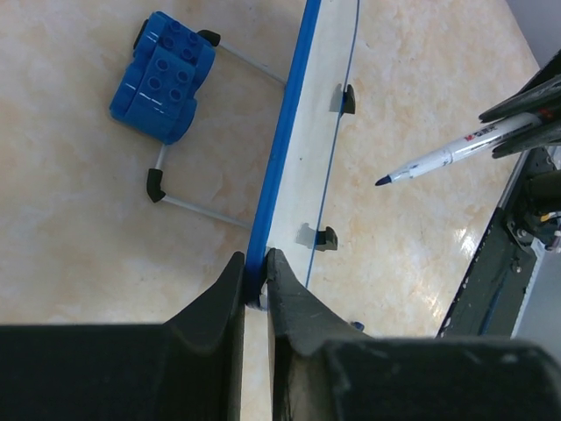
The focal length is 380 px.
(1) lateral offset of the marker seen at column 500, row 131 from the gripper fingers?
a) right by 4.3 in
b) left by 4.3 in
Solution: a
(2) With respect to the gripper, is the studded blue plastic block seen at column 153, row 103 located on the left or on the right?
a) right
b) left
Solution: b
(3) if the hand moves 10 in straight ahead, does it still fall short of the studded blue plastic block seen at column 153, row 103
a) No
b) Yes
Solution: a
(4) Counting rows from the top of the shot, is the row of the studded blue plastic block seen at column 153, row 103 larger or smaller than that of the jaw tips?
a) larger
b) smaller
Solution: b
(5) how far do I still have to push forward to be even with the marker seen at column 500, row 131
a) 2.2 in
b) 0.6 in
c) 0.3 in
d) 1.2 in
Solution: a
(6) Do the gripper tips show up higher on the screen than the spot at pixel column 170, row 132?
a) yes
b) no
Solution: b
